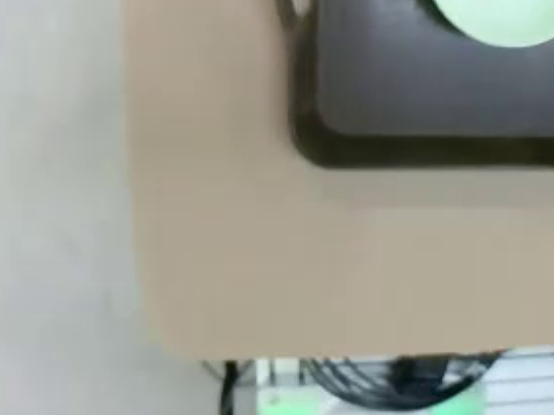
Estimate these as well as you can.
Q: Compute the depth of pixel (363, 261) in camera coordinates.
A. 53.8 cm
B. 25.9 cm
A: A
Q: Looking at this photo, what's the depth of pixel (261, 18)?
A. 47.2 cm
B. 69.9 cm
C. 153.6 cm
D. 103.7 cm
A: A
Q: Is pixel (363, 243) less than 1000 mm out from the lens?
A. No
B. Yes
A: B
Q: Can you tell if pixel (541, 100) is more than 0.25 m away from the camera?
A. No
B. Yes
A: B
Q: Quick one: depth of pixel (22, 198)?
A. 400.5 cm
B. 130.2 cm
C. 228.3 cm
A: B
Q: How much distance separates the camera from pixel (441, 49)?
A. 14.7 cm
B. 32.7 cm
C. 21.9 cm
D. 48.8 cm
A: D
